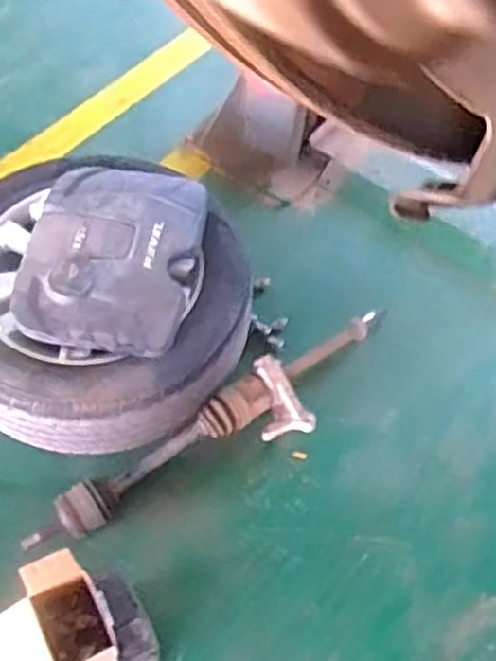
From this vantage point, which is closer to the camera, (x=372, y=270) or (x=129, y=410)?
(x=129, y=410)

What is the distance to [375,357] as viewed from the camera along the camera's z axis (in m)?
1.75

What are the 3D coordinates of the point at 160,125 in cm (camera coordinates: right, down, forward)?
(-23.9, -55.9, 206.6)

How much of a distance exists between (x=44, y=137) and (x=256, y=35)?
1954mm

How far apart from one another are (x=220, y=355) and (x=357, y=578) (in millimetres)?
510

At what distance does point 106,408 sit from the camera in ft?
4.61

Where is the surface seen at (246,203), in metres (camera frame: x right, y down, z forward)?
(-0.004, -0.319, 1.896)

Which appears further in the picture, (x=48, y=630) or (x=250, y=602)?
(x=250, y=602)

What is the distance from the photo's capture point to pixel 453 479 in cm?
157.5

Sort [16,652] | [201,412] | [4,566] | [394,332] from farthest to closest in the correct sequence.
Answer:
1. [394,332]
2. [201,412]
3. [4,566]
4. [16,652]

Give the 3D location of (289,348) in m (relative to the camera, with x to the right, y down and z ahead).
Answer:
(0.094, 0.042, 1.711)

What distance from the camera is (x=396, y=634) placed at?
1400 millimetres

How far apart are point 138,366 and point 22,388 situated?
8.75 inches

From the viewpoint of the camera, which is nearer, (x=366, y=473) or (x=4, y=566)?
(x=4, y=566)

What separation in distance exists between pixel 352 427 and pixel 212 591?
464mm

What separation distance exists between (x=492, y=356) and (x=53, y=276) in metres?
1.00

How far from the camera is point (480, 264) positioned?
1886 millimetres

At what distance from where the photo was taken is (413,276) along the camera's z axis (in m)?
1.88

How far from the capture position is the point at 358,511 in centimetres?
152.6

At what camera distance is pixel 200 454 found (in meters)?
1.53

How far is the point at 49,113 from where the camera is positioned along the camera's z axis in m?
2.23

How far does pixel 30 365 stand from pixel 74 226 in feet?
1.00

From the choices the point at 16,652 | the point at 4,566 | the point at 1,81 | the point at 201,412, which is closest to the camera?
the point at 16,652
